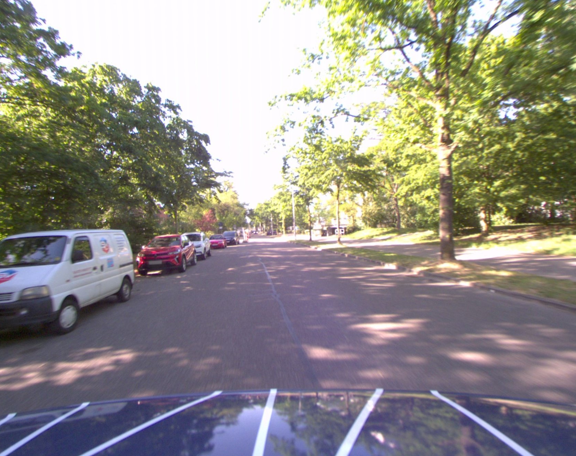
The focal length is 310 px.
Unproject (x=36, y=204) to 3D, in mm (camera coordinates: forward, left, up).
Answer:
(9091, 7603, 715)

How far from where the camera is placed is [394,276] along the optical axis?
11.0 meters

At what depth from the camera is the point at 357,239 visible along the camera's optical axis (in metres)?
33.6

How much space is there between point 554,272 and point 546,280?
1.47 m

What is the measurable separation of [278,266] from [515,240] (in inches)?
500

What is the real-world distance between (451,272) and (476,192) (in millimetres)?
8065

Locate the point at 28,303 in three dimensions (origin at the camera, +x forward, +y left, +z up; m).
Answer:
(4.46, 3.88, -1.11)

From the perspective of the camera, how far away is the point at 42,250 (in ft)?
21.3

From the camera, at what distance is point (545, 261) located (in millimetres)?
11571

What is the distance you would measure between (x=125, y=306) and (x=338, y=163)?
1658 centimetres

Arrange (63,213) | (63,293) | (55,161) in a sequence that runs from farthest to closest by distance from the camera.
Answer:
(63,213), (55,161), (63,293)

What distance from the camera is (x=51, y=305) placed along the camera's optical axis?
4.74 metres

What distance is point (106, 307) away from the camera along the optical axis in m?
7.48

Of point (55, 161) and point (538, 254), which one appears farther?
point (538, 254)

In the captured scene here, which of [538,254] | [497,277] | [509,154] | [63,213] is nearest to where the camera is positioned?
[497,277]

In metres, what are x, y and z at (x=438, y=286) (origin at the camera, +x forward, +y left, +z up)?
(8.77, -4.10, -1.59)

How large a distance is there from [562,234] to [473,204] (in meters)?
4.97

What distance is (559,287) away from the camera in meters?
7.50

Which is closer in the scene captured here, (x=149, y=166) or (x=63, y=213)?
(x=63, y=213)

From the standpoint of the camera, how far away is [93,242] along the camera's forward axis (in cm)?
629

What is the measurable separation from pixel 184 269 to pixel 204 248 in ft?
17.0

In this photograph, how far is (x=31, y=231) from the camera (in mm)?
8333

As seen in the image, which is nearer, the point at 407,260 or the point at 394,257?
the point at 407,260
